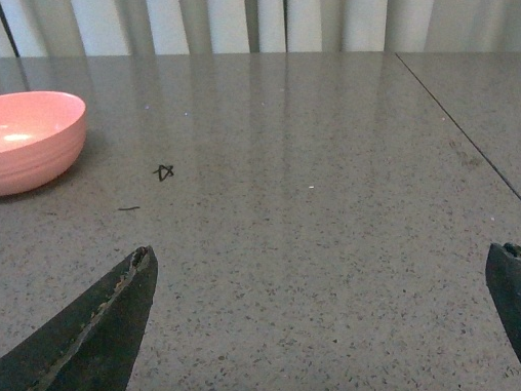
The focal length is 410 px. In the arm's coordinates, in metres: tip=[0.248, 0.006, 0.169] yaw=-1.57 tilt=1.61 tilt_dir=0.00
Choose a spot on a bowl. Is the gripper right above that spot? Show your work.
Bowl: pixel (22, 157)
Spot straight below the gripper: below the image
Error right in the image ~ -0.201 m
Error up in the image ~ 0.193 m
Image right, in the arm's axes = (cos(yaw), sin(yaw)) = (cos(-1.57), sin(-1.57)) = (0.001, -1.000)
Image up, in the arm's axes = (-sin(yaw), cos(yaw)) = (1.000, 0.001)
Move = error right * image right + error up * image up = -0.201 * (0.001, -1.000) + 0.193 * (1.000, 0.001) = (0.193, 0.201) m
New position = tip + move = (0.248, 0.006) + (0.193, 0.201) = (0.441, 0.207) m
Length of the move = sqrt(0.193**2 + 0.201**2) = 0.279 m
Lined up (within 0.02 m)? 0.279 >= 0.02, so no
